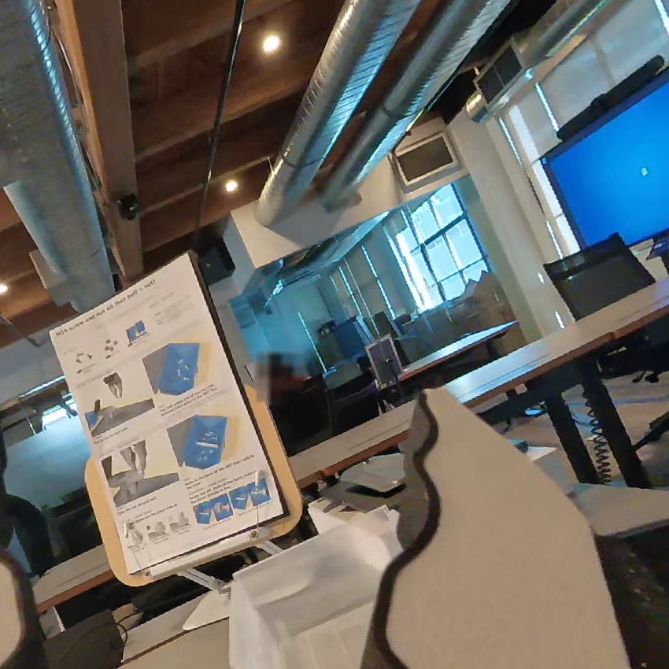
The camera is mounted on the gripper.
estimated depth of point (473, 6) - 15.5 ft
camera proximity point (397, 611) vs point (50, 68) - Point (397, 611)
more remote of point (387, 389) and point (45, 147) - Point (387, 389)
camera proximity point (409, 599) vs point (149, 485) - Point (409, 599)
